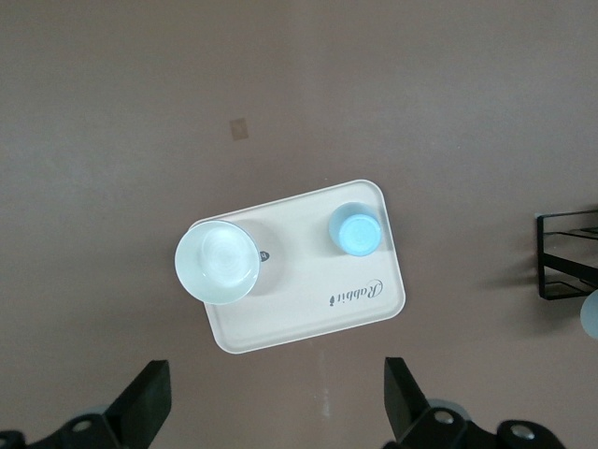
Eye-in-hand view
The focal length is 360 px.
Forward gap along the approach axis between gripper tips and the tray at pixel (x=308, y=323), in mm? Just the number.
397
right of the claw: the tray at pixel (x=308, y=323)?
Yes
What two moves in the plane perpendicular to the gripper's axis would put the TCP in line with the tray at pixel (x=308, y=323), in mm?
right 20; down 122
